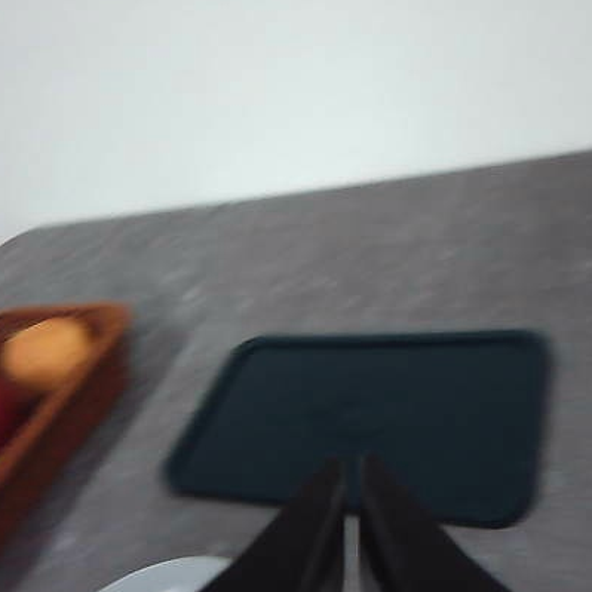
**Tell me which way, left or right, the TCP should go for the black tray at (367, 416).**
right

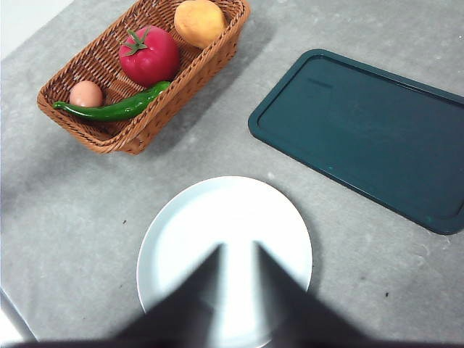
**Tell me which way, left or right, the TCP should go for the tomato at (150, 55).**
left

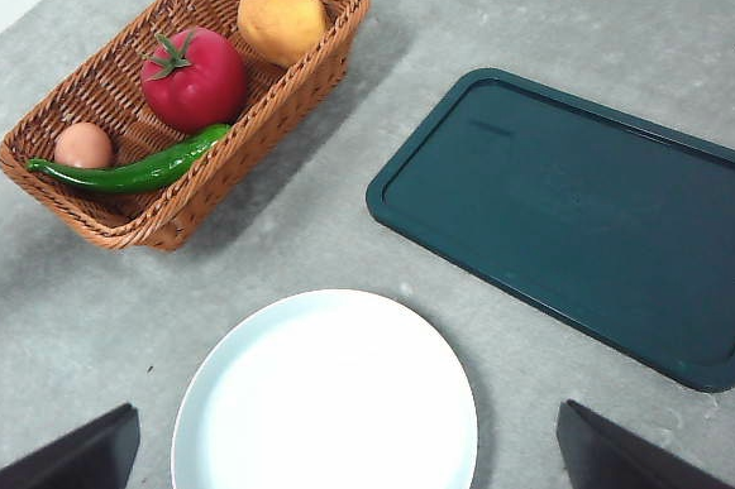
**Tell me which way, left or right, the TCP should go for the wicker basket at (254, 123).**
left

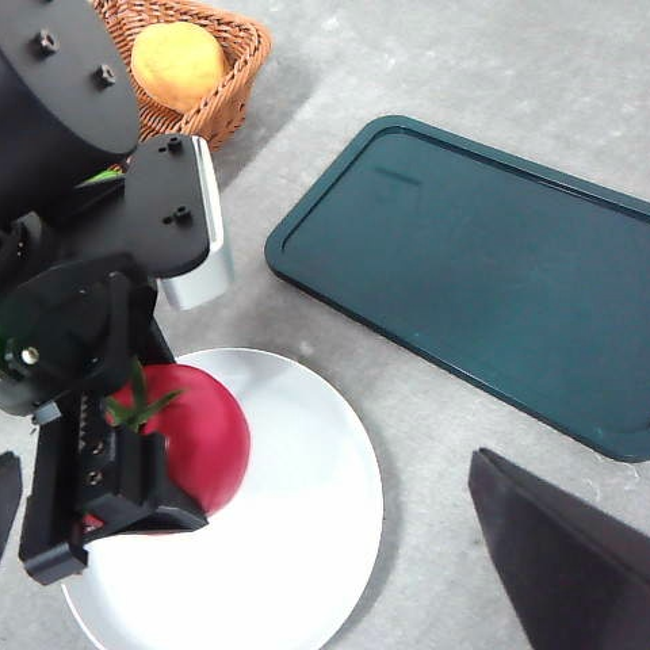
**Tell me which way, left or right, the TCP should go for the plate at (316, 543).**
right

